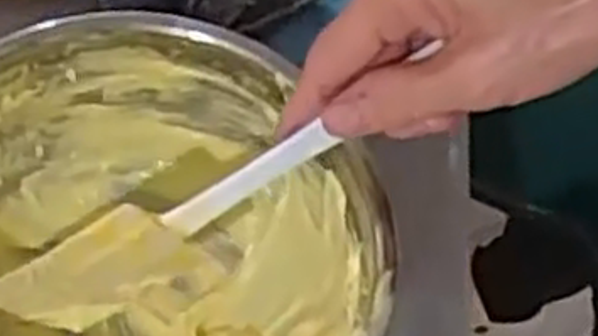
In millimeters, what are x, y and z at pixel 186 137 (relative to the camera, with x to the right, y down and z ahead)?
(-50, -13, 510)

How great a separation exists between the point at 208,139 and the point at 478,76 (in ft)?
0.580

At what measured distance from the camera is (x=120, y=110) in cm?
49.9

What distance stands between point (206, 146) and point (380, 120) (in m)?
0.140

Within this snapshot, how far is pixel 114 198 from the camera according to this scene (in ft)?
1.724

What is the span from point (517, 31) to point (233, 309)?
216 millimetres

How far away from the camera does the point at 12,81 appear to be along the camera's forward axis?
1.512 ft

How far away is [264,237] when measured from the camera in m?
0.510

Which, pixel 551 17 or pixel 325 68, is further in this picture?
pixel 325 68

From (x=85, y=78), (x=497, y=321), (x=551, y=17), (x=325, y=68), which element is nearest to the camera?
(x=551, y=17)

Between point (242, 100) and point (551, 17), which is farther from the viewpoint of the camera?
point (242, 100)

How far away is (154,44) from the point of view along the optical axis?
470 mm

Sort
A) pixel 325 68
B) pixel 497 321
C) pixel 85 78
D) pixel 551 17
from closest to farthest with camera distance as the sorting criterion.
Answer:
pixel 551 17 < pixel 325 68 < pixel 85 78 < pixel 497 321

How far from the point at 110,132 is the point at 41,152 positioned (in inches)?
1.25

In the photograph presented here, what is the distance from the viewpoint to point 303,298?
1.610 feet

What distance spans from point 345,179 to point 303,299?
0.061m

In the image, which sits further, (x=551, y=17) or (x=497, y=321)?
(x=497, y=321)

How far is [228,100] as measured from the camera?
0.487 metres

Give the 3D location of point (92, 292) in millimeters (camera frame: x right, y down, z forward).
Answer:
(-81, 49, 450)

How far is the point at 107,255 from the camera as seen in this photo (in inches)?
16.95

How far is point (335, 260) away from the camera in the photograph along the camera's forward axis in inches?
18.51

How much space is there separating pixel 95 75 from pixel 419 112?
0.540ft

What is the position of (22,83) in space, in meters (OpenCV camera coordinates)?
(-0.113, -0.034, 0.464)
